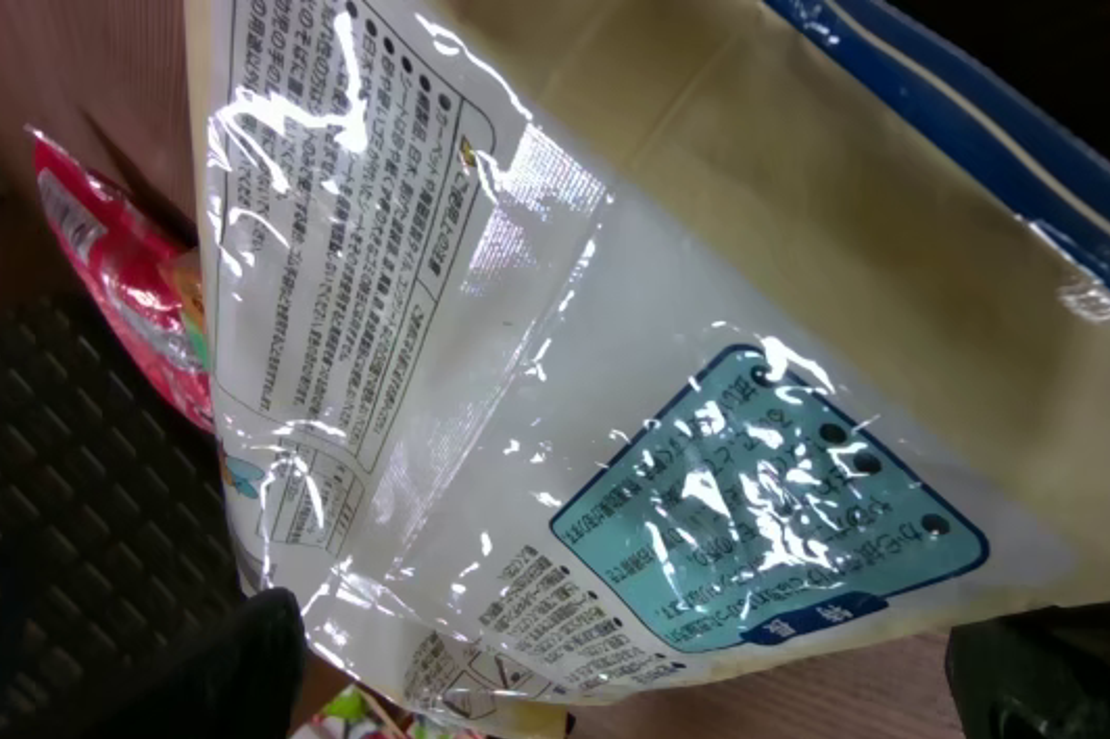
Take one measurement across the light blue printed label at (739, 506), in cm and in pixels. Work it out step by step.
True span ≈ 3.6 cm
Endpoints: (650, 419), (855, 619)
Span in pixels = √((855 - 650)² + (619 - 419)²) = 286 px
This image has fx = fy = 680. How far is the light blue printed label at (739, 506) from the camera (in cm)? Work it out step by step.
Distance from the camera = focal length · true span / span in pixels = 680 · 3.6 / 286 = 8.6 cm
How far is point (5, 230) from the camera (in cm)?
69.2
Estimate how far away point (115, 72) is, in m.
0.213
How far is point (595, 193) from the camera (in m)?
0.065
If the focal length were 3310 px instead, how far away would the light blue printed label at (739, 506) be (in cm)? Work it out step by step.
Distance from the camera = focal length · true span / span in pixels = 3310 · 3.6 / 286 = 41.7 cm
